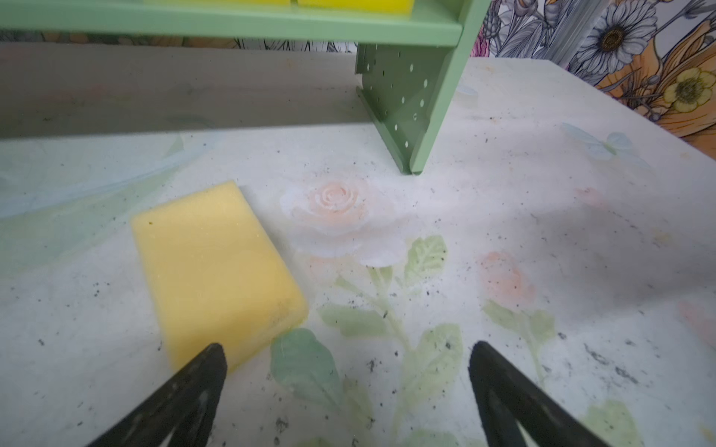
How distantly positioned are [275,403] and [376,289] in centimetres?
8.7

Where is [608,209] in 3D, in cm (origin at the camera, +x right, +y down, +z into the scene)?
(27.7, -0.6, 26.8)

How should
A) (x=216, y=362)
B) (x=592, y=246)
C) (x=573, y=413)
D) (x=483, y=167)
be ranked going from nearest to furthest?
(x=216, y=362) < (x=573, y=413) < (x=592, y=246) < (x=483, y=167)

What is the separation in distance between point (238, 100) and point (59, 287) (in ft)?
0.78

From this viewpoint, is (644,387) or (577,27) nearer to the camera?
(644,387)

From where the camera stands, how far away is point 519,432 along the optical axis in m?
0.08

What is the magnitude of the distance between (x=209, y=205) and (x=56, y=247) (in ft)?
0.34

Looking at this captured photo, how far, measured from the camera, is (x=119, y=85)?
299 mm

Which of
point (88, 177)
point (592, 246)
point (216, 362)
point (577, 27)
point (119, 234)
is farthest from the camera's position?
point (577, 27)

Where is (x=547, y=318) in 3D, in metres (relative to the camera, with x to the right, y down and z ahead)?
(0.145, 0.070, 0.183)

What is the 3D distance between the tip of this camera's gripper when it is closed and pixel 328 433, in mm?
66

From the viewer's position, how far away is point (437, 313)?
0.576 ft

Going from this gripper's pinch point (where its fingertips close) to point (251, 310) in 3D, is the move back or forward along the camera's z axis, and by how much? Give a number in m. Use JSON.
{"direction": "forward", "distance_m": 0.048}

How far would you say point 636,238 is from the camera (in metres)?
0.25

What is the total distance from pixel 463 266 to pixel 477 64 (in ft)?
1.50

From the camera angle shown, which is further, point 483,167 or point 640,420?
point 483,167

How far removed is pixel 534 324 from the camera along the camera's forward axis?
0.587 ft

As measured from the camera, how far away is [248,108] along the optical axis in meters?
0.30

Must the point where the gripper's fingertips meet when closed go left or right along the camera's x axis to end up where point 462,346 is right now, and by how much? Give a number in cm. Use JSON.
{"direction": "right", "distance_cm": 7.5}

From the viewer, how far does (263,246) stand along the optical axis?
0.550ft

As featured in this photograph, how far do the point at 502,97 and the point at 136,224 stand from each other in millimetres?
499

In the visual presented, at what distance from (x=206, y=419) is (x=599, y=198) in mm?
386

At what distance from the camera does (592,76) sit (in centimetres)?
55.6

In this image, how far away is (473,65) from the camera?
48.6 cm

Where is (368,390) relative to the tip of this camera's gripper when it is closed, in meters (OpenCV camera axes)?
(0.012, 0.042, 0.049)

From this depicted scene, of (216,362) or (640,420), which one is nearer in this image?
(216,362)

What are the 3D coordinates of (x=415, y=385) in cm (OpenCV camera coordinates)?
(3.9, 9.3, 14.7)
